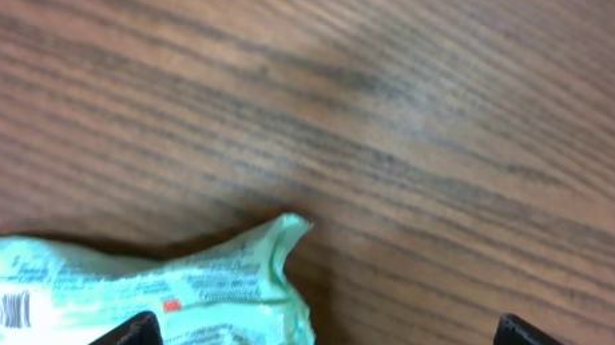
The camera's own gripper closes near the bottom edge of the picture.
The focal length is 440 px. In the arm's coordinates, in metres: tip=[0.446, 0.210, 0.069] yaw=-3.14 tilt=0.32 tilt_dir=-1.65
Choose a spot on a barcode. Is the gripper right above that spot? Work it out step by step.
Barcode: at (10, 313)
Spot straight below the gripper: (320, 246)
Gap right in the image ≈ -0.111 m
Gap up in the image ≈ -0.021 m
Image right, in the arm's axes = (cos(yaw), sin(yaw)) = (cos(-3.14), sin(-3.14)) = (-1.000, -0.002)
Image up, in the arm's axes = (-sin(yaw), cos(yaw)) = (0.002, -1.000)
Move = gap right × image right + gap up × image up = -0.111 × (-1.000, -0.002) + (-0.021) × (0.002, -1.000) = (0.111, 0.021) m
New position = tip + move = (0.446, 0.210) + (0.111, 0.021) = (0.557, 0.231) m
Length of the move = √(0.111² + 0.021²) = 0.113 m
Lined up (within 0.02 m)? 0.113 ≥ 0.02, so no
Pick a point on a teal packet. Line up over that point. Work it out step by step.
Teal packet: at (68, 289)
Spot straight below the gripper: (320, 246)
Gap right in the image ≈ -0.088 m
Gap up in the image ≈ -0.011 m
Image right, in the arm's axes = (cos(yaw), sin(yaw)) = (cos(-3.14), sin(-3.14)) = (-1.000, -0.002)
Image up, in the arm's axes = (-sin(yaw), cos(yaw)) = (0.002, -1.000)
Move = gap right × image right + gap up × image up = -0.088 × (-1.000, -0.002) + (-0.011) × (0.002, -1.000) = (0.088, 0.011) m
New position = tip + move = (0.446, 0.210) + (0.088, 0.011) = (0.534, 0.221) m
Length of the move = √(0.088² + 0.011²) = 0.089 m
Lined up before the move (within 0.02 m)? 0.089 ≥ 0.02, so no
